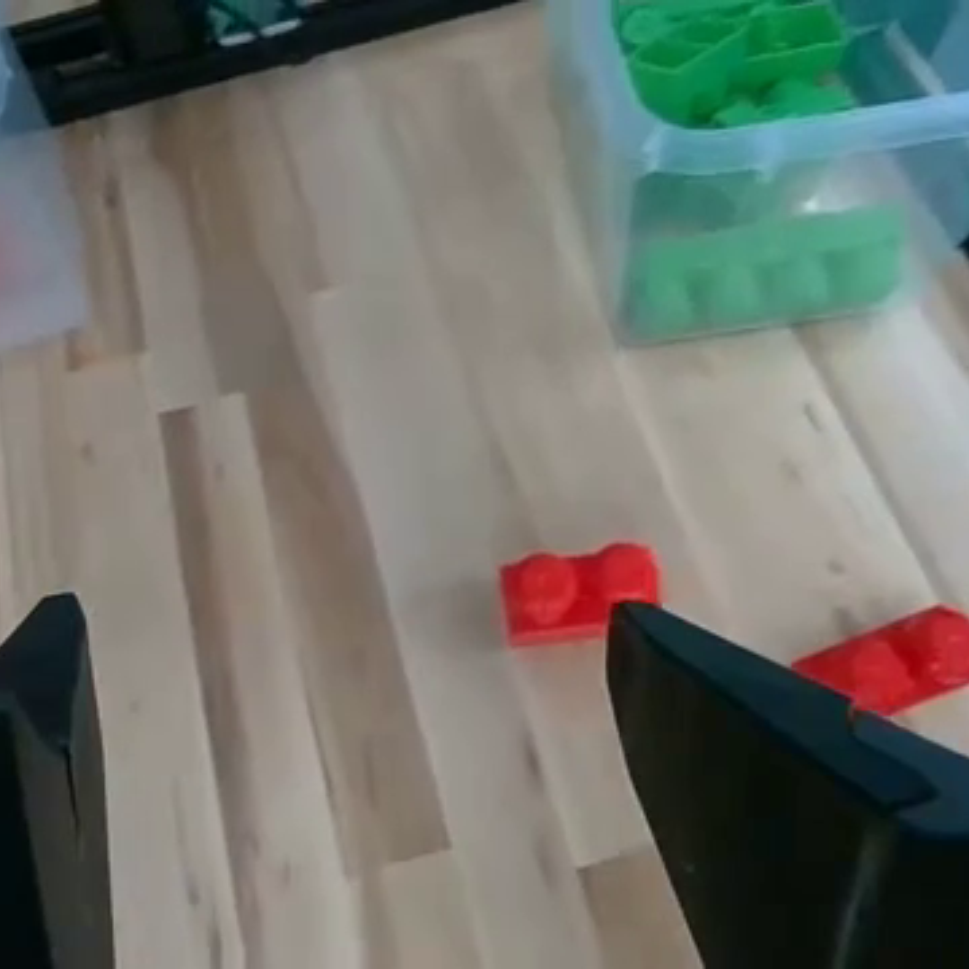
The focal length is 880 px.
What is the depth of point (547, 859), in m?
0.336
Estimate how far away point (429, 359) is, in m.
0.434
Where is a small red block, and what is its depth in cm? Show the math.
Position in the image: (903, 663)
Opposite edges: (881, 629), (912, 707)
Span in pixels = √((912 - 881)² + (707 - 629)²) = 84 px
Real span ≈ 3.0 cm
Depth = focal length · real span / span in pixels = 880 · 3.0 / 84 = 31.4 cm
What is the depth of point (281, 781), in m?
0.359
